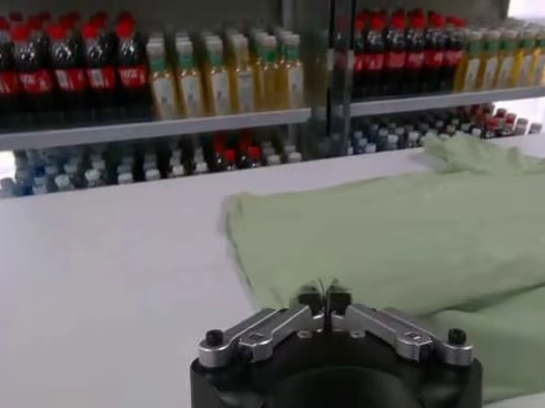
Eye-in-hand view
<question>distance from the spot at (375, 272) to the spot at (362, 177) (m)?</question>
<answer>0.207 metres</answer>
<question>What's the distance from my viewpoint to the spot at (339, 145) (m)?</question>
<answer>1.065 metres.</answer>
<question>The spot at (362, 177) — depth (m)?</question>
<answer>Roughly 0.522 metres.</answer>
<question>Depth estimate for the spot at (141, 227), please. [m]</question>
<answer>Depth: 0.428 metres.</answer>
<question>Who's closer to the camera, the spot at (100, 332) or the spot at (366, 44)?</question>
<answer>The spot at (100, 332) is nearer the lens.</answer>
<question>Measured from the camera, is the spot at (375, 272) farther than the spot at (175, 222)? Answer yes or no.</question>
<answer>No</answer>
